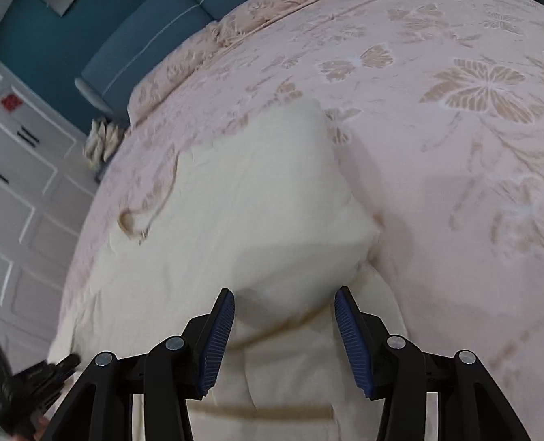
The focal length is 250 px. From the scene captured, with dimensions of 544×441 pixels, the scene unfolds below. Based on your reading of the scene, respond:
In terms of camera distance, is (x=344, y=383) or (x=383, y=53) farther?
(x=383, y=53)

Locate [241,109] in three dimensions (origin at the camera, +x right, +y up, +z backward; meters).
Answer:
(-0.054, 0.192, -0.406)

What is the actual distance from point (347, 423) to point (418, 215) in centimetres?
13.5

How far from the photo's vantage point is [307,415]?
0.337 ft

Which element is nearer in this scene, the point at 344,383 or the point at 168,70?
the point at 344,383

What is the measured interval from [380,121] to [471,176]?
10.6 cm

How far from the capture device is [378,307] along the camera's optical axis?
125mm

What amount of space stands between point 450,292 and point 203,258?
0.609 ft

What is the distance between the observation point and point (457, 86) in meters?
0.18

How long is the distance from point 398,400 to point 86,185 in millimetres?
2068

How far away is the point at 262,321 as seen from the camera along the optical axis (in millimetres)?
144

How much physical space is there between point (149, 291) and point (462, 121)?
0.36 metres

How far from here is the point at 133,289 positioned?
280 millimetres

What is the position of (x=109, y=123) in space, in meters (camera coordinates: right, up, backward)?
(-1.197, 0.725, -1.473)

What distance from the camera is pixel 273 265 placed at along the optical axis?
0.485 ft

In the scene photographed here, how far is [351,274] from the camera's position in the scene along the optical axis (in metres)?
0.14

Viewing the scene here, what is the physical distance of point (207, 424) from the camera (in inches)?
5.01

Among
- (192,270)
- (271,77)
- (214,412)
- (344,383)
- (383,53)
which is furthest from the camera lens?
(271,77)

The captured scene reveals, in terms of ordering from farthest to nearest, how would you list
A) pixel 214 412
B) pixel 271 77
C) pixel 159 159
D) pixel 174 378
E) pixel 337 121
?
pixel 159 159, pixel 271 77, pixel 337 121, pixel 214 412, pixel 174 378

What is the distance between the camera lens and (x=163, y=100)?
1071 millimetres

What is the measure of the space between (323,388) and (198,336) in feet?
0.24

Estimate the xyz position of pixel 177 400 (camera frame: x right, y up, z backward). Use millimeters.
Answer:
(-26, -47, -50)

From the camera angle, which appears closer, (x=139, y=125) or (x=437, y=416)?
(x=437, y=416)
